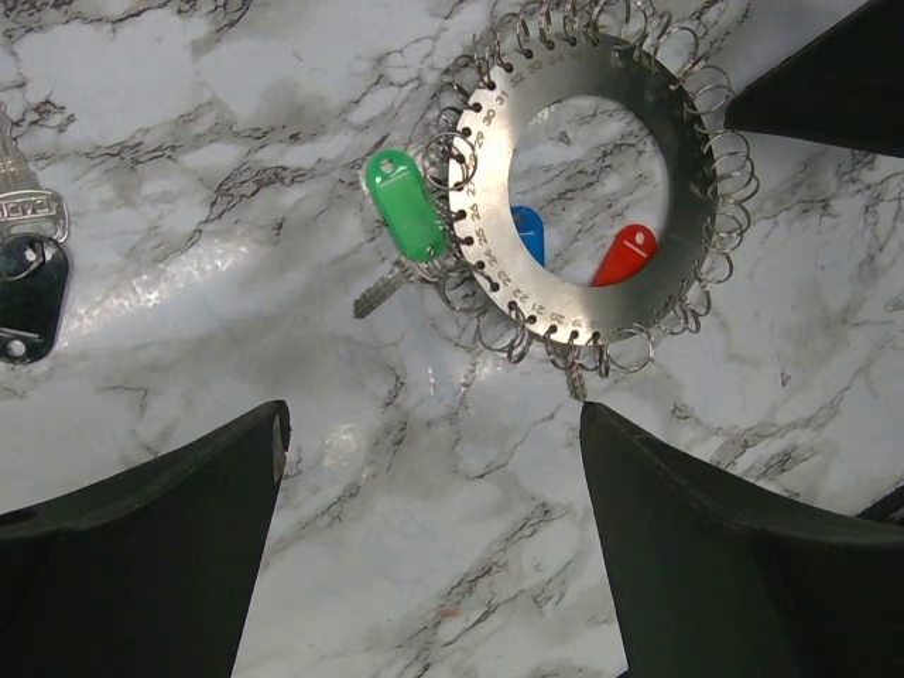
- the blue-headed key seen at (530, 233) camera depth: 0.246 metres
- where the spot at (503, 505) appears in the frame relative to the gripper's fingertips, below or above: Below
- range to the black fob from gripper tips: 0.162 metres
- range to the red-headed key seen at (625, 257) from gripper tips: 0.157 metres
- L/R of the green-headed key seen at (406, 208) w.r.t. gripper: Left
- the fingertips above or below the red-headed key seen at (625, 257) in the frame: Below
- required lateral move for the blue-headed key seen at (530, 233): Right
